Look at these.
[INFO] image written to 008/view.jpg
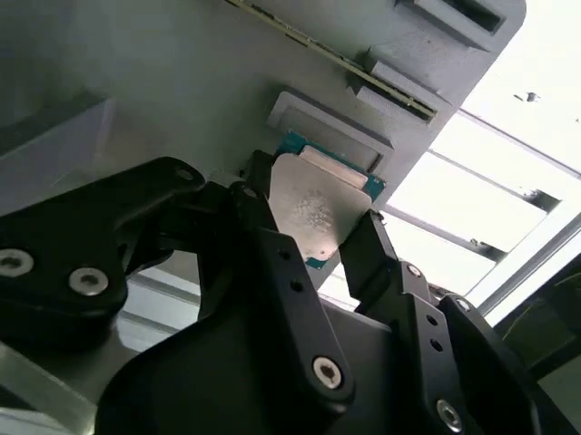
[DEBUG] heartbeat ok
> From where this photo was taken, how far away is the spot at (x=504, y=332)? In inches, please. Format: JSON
{"answer_in": 54.9}
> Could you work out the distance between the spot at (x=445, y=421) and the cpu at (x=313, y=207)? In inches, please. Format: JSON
{"answer_in": 3.7}
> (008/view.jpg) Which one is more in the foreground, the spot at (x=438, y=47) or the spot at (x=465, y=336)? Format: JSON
{"answer": "spot at (x=465, y=336)"}
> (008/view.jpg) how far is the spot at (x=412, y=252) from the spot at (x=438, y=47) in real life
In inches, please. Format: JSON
{"answer_in": 4.5}
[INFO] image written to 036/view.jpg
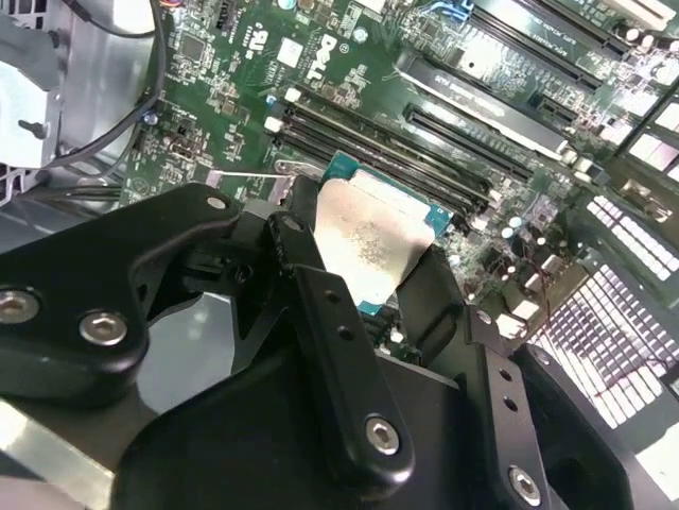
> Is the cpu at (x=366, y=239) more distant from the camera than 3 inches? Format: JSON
{"answer": true}
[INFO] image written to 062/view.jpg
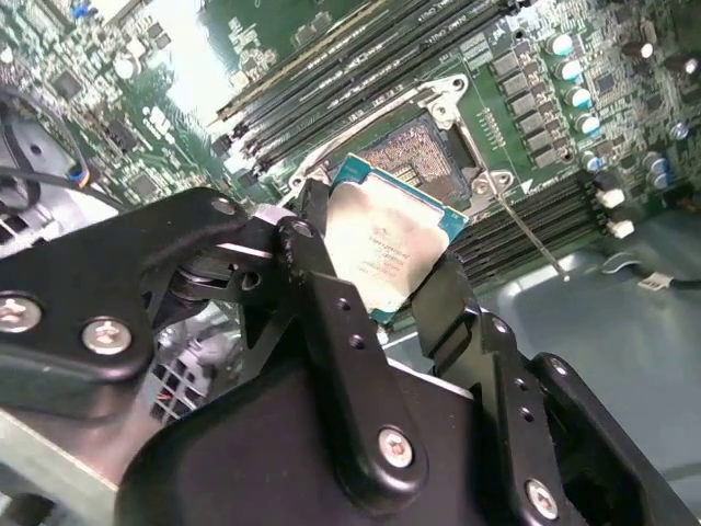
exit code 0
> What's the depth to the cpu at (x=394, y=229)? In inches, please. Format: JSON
{"answer_in": 5.6}
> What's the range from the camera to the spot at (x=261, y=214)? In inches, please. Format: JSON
{"answer_in": 4.8}
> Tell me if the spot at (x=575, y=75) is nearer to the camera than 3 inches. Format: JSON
{"answer": false}
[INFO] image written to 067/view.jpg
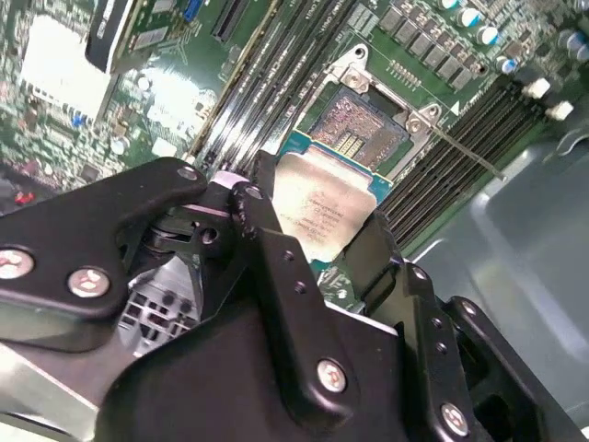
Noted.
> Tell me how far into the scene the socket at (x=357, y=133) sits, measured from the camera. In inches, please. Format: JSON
{"answer_in": 8.7}
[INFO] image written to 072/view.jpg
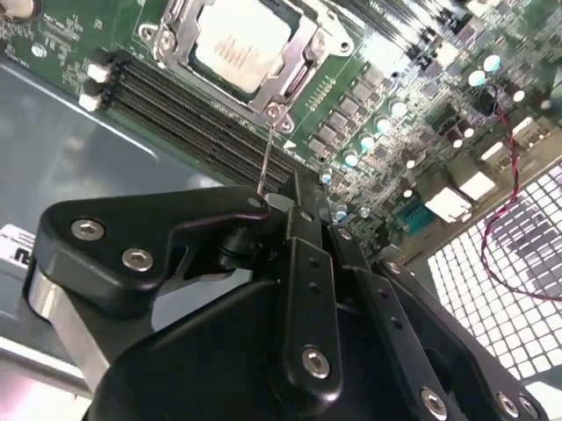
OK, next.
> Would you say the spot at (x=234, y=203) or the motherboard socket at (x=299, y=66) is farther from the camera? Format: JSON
{"answer": "motherboard socket at (x=299, y=66)"}
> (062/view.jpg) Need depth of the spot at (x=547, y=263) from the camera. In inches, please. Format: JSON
{"answer_in": 10.0}
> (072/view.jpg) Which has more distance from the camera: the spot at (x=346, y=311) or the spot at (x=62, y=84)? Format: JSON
{"answer": "spot at (x=62, y=84)"}
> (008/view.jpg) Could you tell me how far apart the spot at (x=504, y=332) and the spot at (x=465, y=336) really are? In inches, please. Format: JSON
{"answer_in": 62.0}
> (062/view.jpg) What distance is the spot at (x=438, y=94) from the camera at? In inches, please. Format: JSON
{"answer_in": 8.1}
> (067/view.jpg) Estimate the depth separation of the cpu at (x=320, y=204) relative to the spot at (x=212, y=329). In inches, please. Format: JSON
{"answer_in": 3.0}
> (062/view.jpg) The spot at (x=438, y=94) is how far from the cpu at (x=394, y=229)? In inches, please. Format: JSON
{"answer_in": 3.8}
